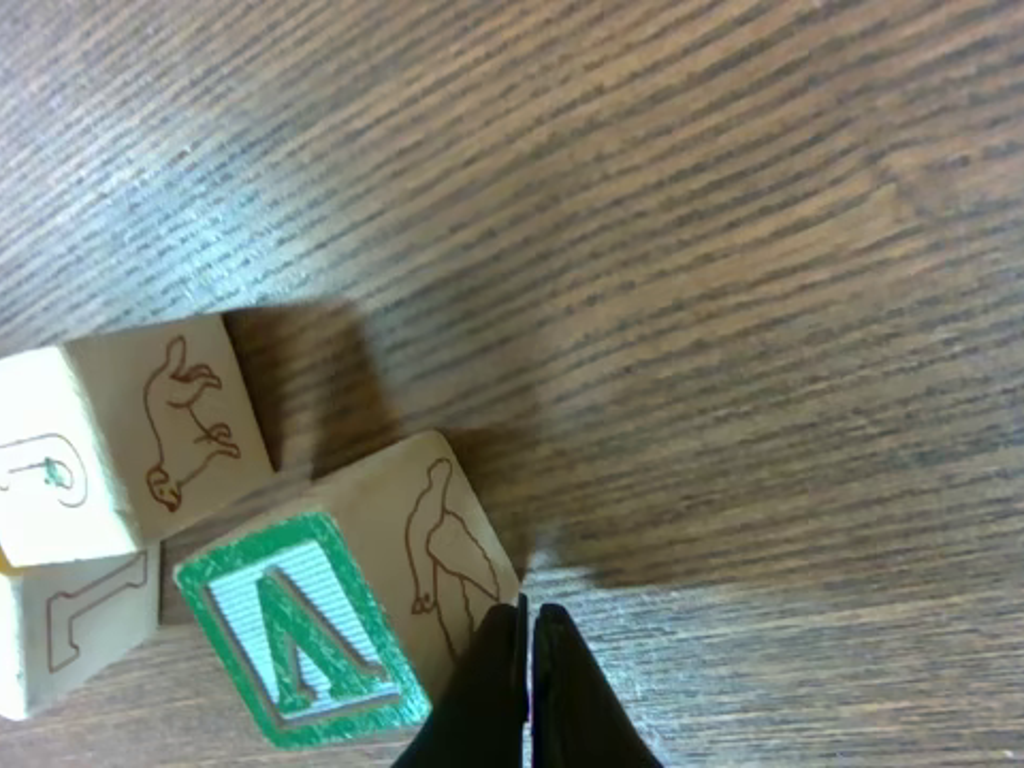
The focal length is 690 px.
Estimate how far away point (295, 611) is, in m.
0.087
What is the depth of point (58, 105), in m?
0.117
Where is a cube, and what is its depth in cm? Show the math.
Pixel: (101, 423)
Edge pixels: (75, 343), (142, 548)
Apparent size = √((142 − 75)² + (548 − 343)²) = 216 px
Real size ≈ 2.9 cm
Distance from the camera = focal length × real size / apparent size = 690 × 2.9 / 216 = 9.3 cm
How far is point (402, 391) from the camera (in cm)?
10.8
